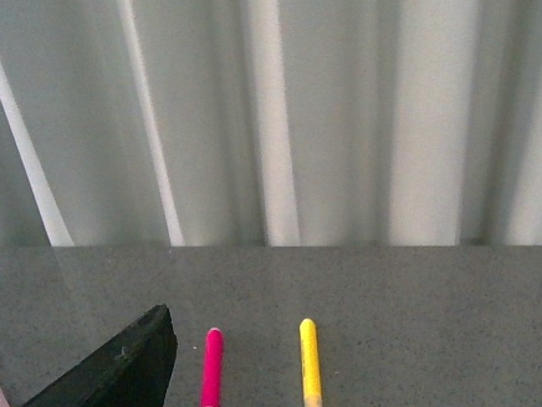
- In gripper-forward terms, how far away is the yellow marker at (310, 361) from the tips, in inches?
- 10.0 inches
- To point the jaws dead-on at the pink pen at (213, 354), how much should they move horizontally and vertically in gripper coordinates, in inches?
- Left by 4.7 inches and down by 11.1 inches
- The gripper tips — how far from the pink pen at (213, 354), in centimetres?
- 40.2 centimetres
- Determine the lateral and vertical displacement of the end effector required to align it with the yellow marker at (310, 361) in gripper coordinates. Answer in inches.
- Left by 1.1 inches and down by 11.1 inches
